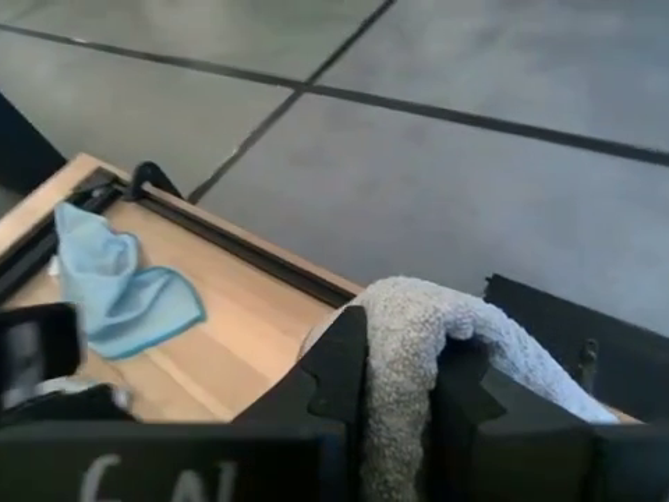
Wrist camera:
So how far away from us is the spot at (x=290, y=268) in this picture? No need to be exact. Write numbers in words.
Fifty-five centimetres
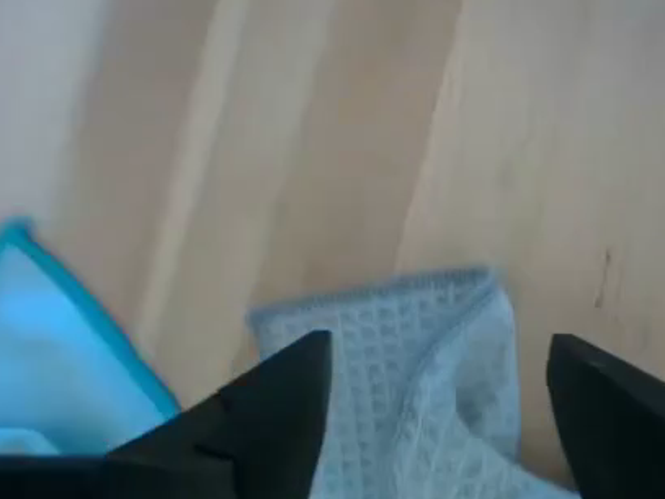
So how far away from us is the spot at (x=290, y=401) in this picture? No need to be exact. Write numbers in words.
Eight centimetres
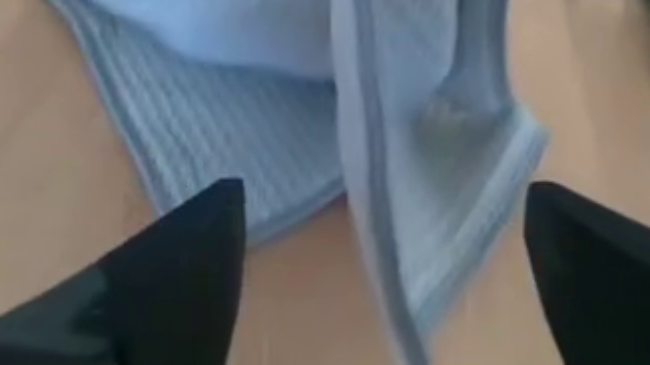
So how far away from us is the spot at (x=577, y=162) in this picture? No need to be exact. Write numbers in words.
Twenty-nine centimetres
